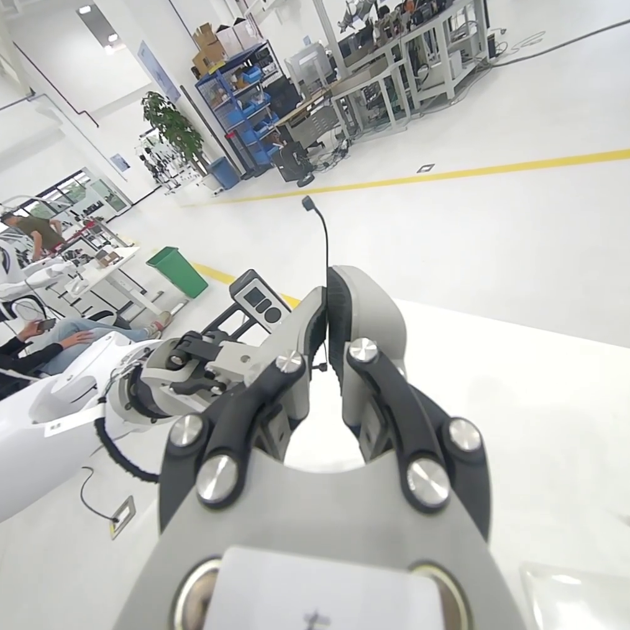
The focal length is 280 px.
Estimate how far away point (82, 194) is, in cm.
510.2
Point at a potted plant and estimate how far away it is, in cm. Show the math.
Pixel: (161, 114)
Opposite edges: (167, 142), (189, 121)
Apparent size = sqrt((189 - 167)^2 + (142 - 121)^2) = 30 px
Actual size ≈ 52.0 cm
Depth = focal length * actual size / apparent size = 280 * 52.0 / 30 = 485.3 cm
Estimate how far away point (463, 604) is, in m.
0.045
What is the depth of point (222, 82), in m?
4.068
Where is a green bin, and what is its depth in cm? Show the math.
Pixel: (169, 263)
Opposite edges: (158, 252), (199, 293)
Apparent size = sqrt((199 - 158)^2 + (293 - 252)^2) = 58 px
Actual size ≈ 49.0 cm
Depth = focal length * actual size / apparent size = 280 * 49.0 / 58 = 236.6 cm
